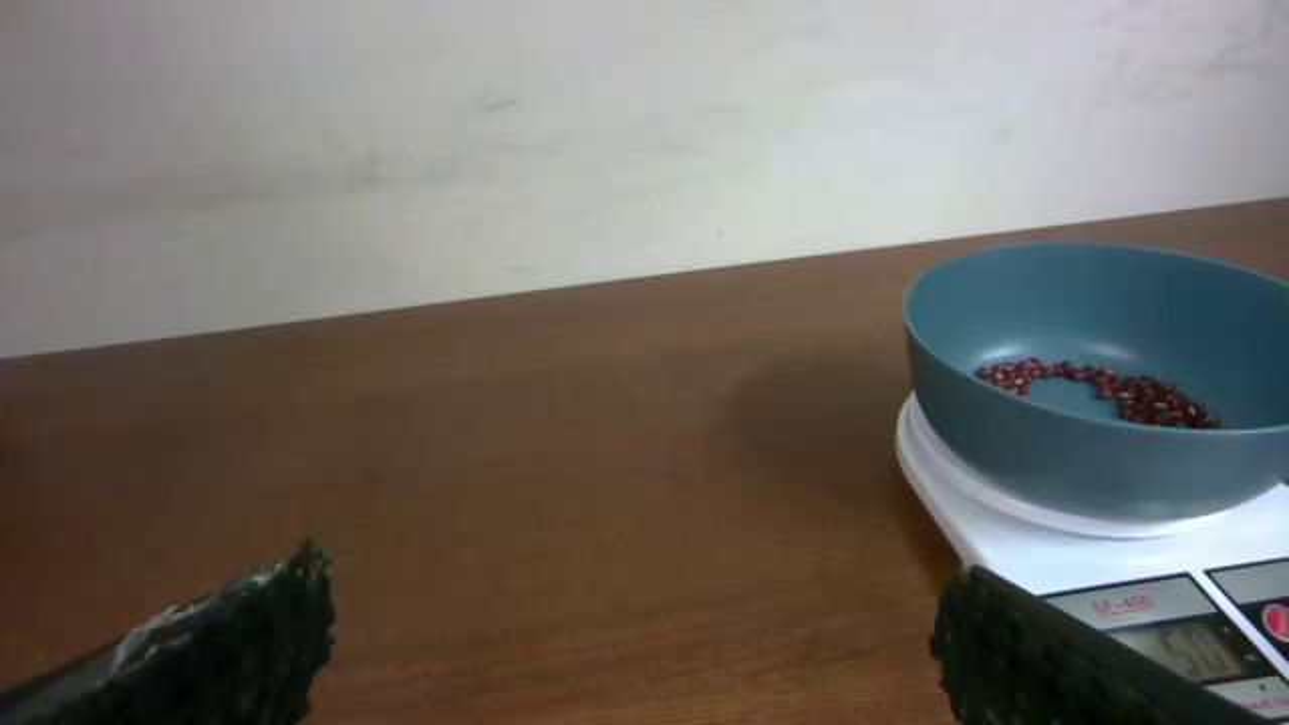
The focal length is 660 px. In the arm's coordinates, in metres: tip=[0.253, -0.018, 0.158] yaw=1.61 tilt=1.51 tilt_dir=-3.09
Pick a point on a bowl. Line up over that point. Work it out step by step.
Bowl: at (1171, 315)
Spot straight below the gripper: below the picture
Offset right in the picture ≈ 0.257 m
Offset up in the picture ≈ 0.232 m
Picture right, in the arm's axes = (cos(yaw), sin(yaw)) = (cos(1.61), sin(1.61)) = (-0.039, 0.999)
Picture up, in the arm's axes = (-sin(yaw), cos(yaw)) = (-0.999, -0.039)
Move = offset right × picture right + offset up × picture up = 0.257 × (-0.039, 0.999) + 0.232 × (-0.999, -0.039) = (-0.242, 0.248) m
Goal = tip + move = (0.253, -0.018) + (-0.242, 0.248) = (0.011, 0.230) m
Length of the move = √((-0.242)² + 0.248²) = 0.347 m
Lined up before the move (within 0.02 m)? 0.347 ≥ 0.02, so no
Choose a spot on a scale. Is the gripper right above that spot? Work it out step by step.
Scale: at (1175, 585)
Spot straight below the gripper: below the picture
Offset right in the picture ≈ 0.197 m
Offset up in the picture ≈ 0.115 m
Picture right, in the arm's axes = (cos(yaw), sin(yaw)) = (cos(1.61), sin(1.61)) = (-0.039, 0.999)
Picture up, in the arm's axes = (-sin(yaw), cos(yaw)) = (-0.999, -0.039)
Move = offset right × picture right + offset up × picture up = 0.197 × (-0.039, 0.999) + 0.115 × (-0.999, -0.039) = (-0.123, 0.192) m
Goal = tip + move = (0.253, -0.018) + (-0.123, 0.192) = (0.130, 0.174) m
Length of the move = √((-0.123)² + 0.192²) = 0.228 m
Lined up (within 0.02 m)? 0.228 ≥ 0.02, so no
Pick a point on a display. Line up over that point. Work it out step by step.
Display: at (1183, 645)
Spot straight below the gripper: below the picture
Offset right in the picture ≈ 0.184 m
Offset up in the picture ≈ 0.091 m
Picture right, in the arm's axes = (cos(yaw), sin(yaw)) = (cos(1.61), sin(1.61)) = (-0.039, 0.999)
Picture up, in the arm's axes = (-sin(yaw), cos(yaw)) = (-0.999, -0.039)
Move = offset right × picture right + offset up × picture up = 0.184 × (-0.039, 0.999) + 0.091 × (-0.999, -0.039) = (-0.098, 0.180) m
Goal = tip + move = (0.253, -0.018) + (-0.098, 0.180) = (0.155, 0.162) m
Length of the move = √((-0.098)² + 0.180²) = 0.205 m
Lined up before the move (within 0.02 m)? 0.205 ≥ 0.02, so no
